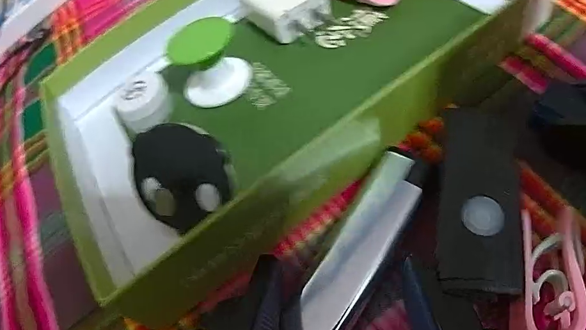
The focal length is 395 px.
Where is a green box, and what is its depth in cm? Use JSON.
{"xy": [276, 176], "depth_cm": 11.1}
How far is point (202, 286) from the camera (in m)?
0.120
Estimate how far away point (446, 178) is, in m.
0.119
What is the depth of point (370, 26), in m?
0.197
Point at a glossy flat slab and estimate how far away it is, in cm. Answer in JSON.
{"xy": [355, 259], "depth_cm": 12.0}
